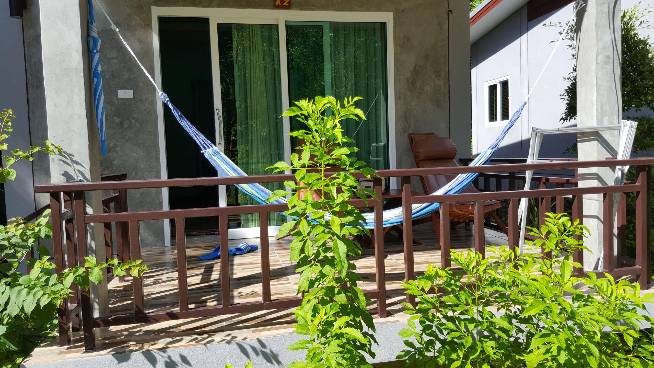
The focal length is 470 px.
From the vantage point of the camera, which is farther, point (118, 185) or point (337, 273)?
point (337, 273)

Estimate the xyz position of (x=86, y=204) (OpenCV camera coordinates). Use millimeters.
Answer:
(-1333, 114, 2615)

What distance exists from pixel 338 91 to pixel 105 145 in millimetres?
2498

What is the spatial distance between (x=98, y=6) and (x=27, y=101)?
1130 millimetres

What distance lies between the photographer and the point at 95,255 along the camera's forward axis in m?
2.62

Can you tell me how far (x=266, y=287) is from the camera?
8.04ft

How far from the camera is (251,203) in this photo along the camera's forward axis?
17.1 ft

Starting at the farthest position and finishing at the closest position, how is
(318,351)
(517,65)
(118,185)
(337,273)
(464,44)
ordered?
(517,65) > (464,44) > (337,273) > (118,185) > (318,351)

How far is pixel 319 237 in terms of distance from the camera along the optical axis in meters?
1.60

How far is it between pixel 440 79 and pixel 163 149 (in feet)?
10.4

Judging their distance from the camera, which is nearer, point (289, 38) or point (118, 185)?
point (118, 185)

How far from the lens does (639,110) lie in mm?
4312

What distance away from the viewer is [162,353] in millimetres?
2207

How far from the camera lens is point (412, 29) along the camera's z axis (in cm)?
533

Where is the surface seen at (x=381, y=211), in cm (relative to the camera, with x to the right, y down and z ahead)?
(29, 15, 252)

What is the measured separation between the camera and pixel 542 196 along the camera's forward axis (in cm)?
271

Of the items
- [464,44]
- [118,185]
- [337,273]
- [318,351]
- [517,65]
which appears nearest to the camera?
[318,351]

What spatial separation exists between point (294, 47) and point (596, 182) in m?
3.25

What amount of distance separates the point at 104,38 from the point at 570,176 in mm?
6661

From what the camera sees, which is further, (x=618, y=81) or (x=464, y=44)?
(x=464, y=44)

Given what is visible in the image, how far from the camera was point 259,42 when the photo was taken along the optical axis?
500cm

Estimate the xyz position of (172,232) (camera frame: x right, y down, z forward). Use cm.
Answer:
(-185, 59, 566)

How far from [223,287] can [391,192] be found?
2.58 meters
